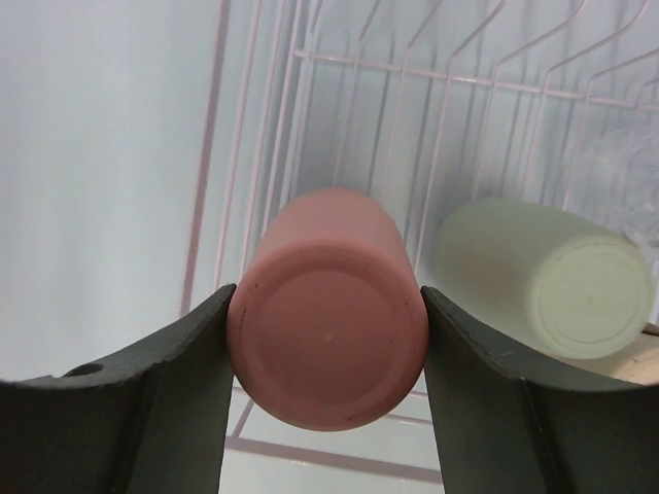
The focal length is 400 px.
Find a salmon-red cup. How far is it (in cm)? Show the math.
Pixel: (331, 329)
Opposite edges: (229, 346), (415, 282)
Size in the image = √((415 - 229)² + (346 - 282)²) = 197 px
True size ≈ 5.8 cm
Depth = focal length · true size / size in the image = 400 · 5.8 / 197 = 11.8 cm
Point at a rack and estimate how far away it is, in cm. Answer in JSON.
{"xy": [309, 103], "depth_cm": 28.0}
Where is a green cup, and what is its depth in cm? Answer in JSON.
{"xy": [541, 288], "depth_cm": 15.8}
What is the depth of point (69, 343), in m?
0.305
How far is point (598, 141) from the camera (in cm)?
27.3
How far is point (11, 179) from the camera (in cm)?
29.5
